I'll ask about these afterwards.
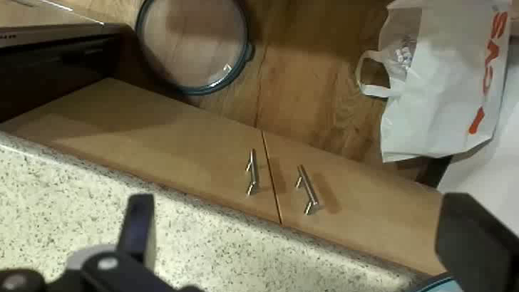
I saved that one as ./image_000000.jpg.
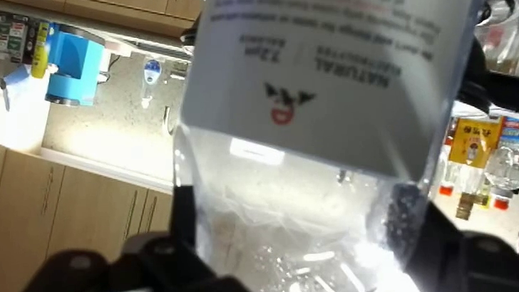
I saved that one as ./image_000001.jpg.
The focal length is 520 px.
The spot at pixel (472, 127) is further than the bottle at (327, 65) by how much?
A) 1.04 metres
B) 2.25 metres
A
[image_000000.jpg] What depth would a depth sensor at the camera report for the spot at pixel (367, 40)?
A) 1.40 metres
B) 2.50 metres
A
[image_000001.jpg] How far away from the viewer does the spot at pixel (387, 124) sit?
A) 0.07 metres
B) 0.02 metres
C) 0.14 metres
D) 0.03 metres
C
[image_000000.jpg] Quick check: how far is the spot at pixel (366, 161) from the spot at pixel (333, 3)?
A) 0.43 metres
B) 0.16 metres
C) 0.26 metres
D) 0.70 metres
A
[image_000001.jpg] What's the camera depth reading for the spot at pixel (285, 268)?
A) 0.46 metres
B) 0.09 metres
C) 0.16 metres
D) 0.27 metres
C
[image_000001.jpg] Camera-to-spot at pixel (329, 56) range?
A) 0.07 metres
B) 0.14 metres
B
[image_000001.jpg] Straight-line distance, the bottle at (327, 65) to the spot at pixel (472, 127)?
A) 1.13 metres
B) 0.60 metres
A
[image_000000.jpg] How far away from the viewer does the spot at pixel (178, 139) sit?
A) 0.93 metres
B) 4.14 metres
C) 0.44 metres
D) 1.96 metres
A
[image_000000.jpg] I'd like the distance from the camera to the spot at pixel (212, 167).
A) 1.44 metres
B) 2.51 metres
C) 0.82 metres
C
